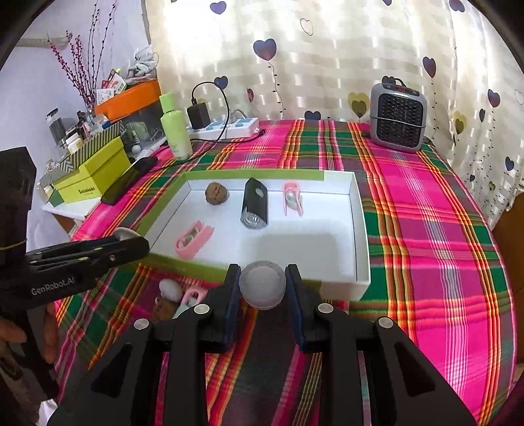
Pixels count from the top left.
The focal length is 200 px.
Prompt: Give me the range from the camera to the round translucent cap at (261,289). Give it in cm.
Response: 11.9 centimetres

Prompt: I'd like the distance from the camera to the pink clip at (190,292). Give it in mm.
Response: 161 millimetres

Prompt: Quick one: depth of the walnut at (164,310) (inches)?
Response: 5.8 inches

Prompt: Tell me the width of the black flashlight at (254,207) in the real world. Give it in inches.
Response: 1.2 inches

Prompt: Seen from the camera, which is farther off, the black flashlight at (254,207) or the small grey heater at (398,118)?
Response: the small grey heater

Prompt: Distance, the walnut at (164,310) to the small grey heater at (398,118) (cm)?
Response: 45.2 centimetres

